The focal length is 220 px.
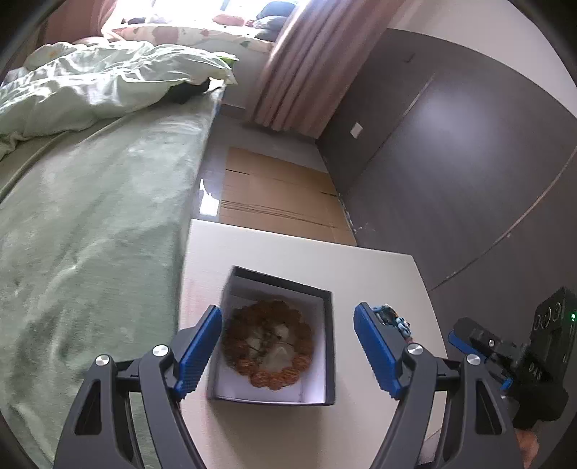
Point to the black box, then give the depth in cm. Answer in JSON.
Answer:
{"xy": [329, 346], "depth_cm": 19.5}

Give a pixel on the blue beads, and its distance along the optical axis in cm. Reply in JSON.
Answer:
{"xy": [391, 319], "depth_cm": 31.5}

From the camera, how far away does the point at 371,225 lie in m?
1.057

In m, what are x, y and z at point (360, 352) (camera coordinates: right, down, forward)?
(0.097, 0.142, 0.264)

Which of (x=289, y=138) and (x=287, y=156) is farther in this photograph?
(x=289, y=138)

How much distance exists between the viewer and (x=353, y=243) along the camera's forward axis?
44.75 inches

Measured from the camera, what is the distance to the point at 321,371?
0.186m

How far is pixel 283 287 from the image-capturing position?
0.216 meters

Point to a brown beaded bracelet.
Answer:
(268, 346)

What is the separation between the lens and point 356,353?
0.261 meters

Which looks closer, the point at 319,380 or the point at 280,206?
the point at 319,380

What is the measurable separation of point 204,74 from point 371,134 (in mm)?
967

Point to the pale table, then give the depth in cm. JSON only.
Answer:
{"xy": [288, 248], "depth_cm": 31.8}

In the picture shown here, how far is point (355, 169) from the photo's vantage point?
121.1cm

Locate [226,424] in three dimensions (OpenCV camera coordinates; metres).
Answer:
(-0.059, 0.169, 0.154)

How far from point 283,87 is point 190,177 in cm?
125.5

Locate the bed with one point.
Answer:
[90,235]

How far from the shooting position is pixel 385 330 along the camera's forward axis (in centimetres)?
8.8

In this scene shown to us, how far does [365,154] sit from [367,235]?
472mm

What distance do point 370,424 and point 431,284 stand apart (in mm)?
677

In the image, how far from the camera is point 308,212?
3.716 feet

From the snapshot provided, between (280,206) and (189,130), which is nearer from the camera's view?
(189,130)
